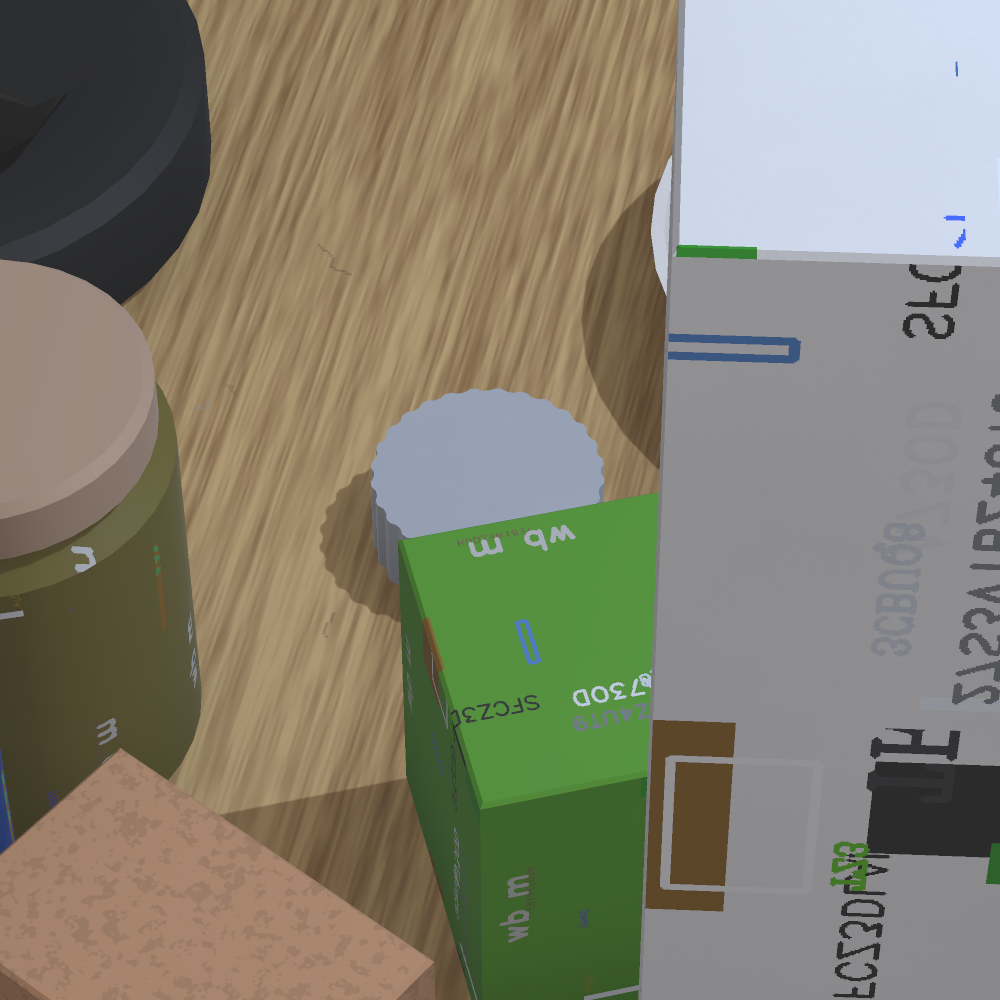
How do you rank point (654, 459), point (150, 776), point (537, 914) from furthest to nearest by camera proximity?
point (654, 459), point (537, 914), point (150, 776)

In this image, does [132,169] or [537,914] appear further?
[132,169]

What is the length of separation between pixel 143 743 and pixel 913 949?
0.25 meters

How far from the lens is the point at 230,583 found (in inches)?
32.31

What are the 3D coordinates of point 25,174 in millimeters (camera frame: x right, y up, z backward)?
(-106, 73, -856)

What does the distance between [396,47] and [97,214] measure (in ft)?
0.39

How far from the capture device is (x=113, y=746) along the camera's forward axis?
753 mm

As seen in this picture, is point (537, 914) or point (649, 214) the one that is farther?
point (649, 214)

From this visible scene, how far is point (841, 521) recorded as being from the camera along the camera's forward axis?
1.567 ft

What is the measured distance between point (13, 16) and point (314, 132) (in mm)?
135

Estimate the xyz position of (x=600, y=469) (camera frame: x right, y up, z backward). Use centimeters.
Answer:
(2.2, 0.7, -81.6)

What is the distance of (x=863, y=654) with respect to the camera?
1.629ft

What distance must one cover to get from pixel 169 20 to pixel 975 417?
46.1cm

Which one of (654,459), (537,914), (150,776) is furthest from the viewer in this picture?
(654,459)

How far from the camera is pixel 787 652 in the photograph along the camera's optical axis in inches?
19.56

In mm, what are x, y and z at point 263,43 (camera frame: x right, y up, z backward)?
(-58, 112, -938)

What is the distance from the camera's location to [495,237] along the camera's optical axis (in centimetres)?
89.2

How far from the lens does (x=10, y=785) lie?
0.75 m

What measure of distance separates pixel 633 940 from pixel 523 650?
6.3 cm

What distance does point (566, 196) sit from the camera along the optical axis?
901mm

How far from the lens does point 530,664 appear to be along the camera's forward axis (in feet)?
2.32

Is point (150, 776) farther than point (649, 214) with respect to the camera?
No

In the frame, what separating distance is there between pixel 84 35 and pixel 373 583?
0.14 meters
